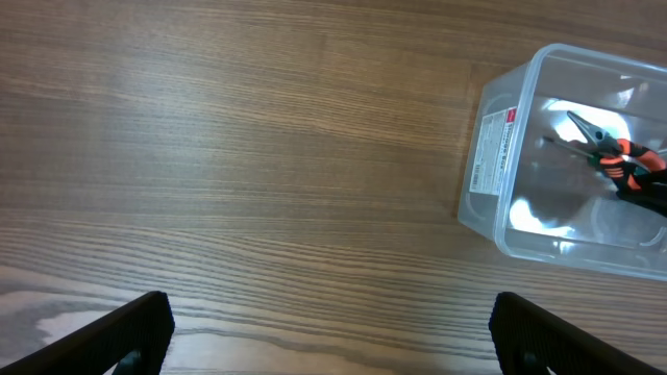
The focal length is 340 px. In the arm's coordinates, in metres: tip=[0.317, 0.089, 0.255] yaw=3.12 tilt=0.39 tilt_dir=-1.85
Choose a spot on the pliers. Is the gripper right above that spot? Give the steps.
Pliers: at (620, 157)
Where the gripper would land: (307, 199)
Offset right in the image: about 0.353 m
Offset up in the image: about 0.050 m
Image right, in the arm's axes = (cos(yaw), sin(yaw)) = (cos(3.12), sin(3.12)) = (-1.000, 0.022)
Image up, in the arm's axes = (-sin(yaw), cos(yaw)) = (-0.022, -1.000)
Move = offset right * image right + offset up * image up = 0.353 * (-1.000, 0.022) + 0.050 * (-0.022, -1.000) = (-0.354, -0.042) m
Target = tip + move = (0.317, 0.089) + (-0.354, -0.042) = (-0.037, 0.047) m
Distance to move = sqrt((-0.354)^2 + (-0.042)^2) = 0.356 m
Lined up (within 0.02 m)? 0.356 >= 0.02, so no
